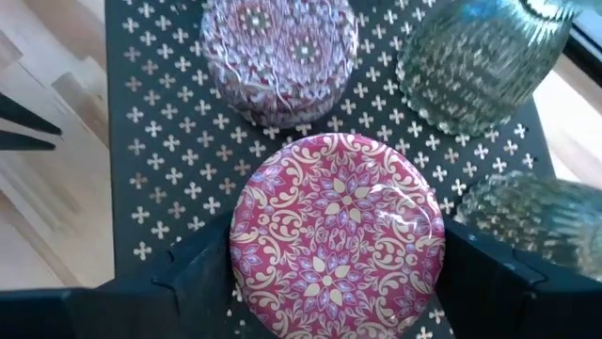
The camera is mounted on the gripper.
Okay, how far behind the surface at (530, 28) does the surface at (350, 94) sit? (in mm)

41

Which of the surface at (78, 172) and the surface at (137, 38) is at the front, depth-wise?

surface at (137, 38)

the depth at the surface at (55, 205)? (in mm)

263

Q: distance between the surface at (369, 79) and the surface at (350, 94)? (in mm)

13

